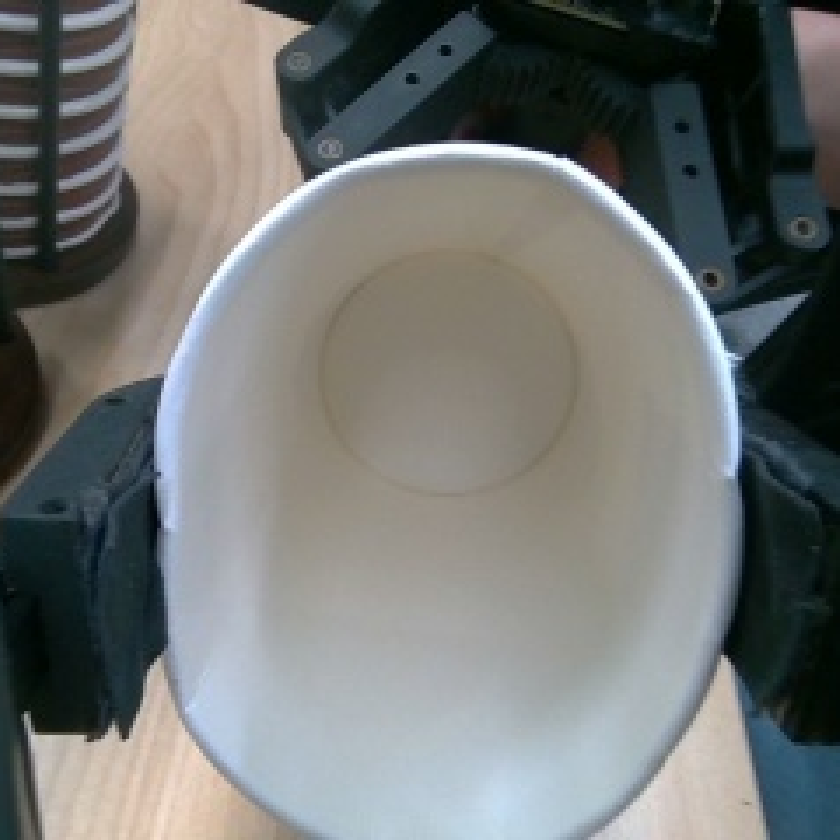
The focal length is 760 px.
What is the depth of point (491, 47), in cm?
15.7
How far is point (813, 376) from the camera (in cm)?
41.0
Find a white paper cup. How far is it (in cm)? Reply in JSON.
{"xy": [449, 502], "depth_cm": 13.2}
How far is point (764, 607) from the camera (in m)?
0.074
